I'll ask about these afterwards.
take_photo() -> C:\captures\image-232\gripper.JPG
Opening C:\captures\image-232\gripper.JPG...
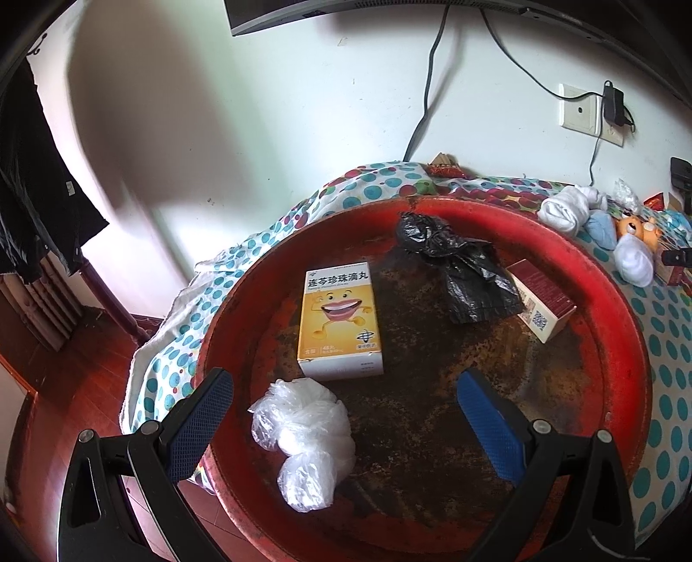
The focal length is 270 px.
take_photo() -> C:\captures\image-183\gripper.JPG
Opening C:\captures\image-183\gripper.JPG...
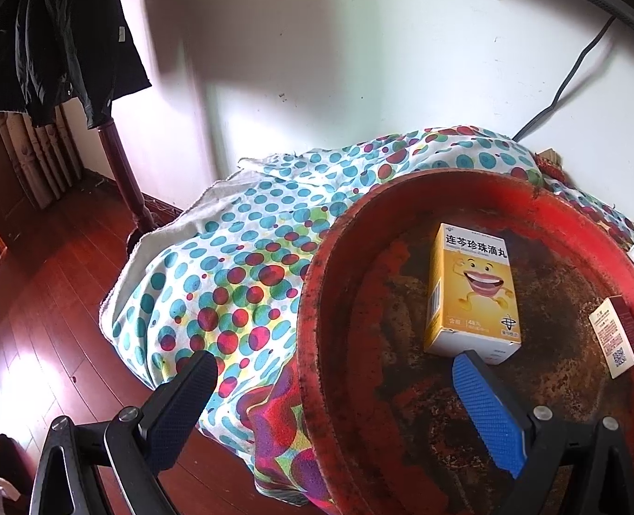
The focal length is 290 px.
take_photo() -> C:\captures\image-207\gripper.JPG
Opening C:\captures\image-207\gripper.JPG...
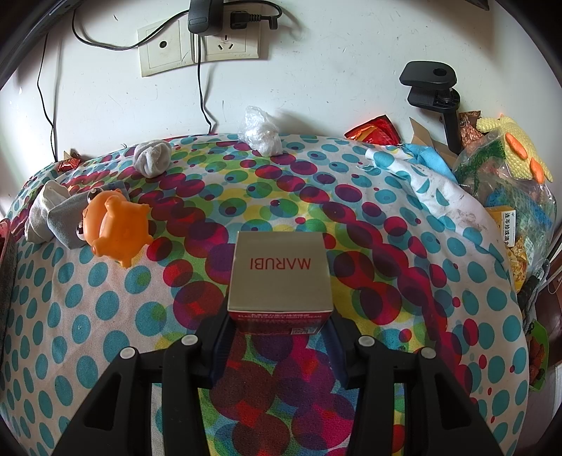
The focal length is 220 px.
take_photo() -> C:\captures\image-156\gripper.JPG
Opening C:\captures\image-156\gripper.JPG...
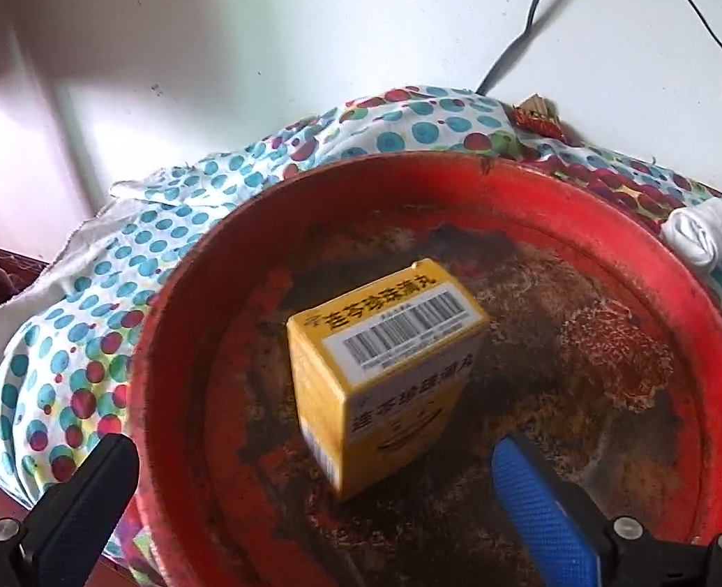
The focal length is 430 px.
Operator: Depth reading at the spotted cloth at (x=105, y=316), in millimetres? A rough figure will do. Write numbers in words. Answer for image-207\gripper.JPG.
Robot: one hundred thirteen millimetres
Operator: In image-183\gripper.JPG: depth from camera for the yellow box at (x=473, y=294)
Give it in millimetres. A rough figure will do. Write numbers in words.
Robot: one hundred forty-one millimetres
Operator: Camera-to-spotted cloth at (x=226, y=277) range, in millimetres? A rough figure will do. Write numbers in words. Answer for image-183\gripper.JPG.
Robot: three hundred nineteen millimetres
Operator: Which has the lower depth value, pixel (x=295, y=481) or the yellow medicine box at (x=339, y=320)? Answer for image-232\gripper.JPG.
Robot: pixel (x=295, y=481)
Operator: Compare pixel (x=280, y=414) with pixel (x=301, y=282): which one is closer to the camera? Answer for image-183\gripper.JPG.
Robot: pixel (x=280, y=414)
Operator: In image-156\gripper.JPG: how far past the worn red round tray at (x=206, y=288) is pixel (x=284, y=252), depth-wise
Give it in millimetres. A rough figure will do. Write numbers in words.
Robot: forty-nine millimetres
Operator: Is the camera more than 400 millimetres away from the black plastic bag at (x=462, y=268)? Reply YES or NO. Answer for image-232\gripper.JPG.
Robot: NO
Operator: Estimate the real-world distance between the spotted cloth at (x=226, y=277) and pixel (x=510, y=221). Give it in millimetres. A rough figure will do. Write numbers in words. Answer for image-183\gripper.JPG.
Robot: three hundred thirteen millimetres
